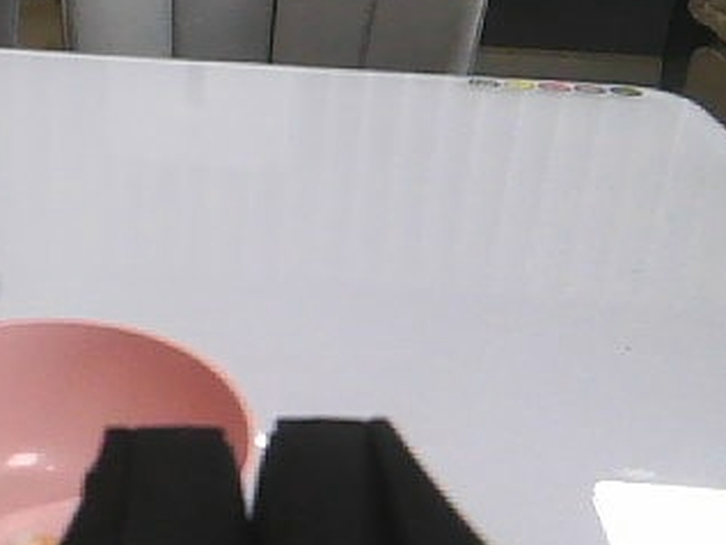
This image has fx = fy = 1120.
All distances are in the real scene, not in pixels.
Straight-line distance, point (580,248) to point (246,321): 8.4 inches.
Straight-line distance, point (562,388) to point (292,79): 17.1 inches.
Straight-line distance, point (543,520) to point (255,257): 8.7 inches.
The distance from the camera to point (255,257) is 23.0 inches.
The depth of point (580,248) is 25.3 inches.
